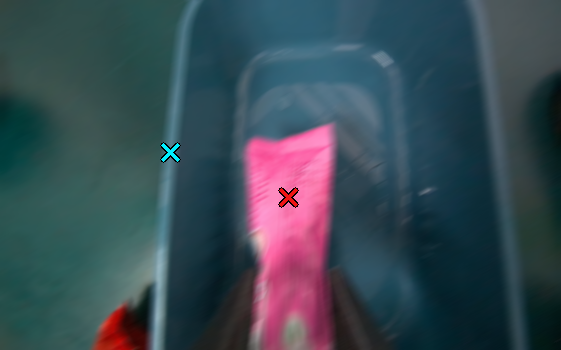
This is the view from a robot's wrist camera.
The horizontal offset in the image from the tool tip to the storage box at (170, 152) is 2.4 inches left.
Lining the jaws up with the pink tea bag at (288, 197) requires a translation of 0.0 inches left and 0.8 inches up.
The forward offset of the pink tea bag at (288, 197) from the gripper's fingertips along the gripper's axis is 1.6 inches.
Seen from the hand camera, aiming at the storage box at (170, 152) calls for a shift up.
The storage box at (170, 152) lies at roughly 4.0 inches from the camera.
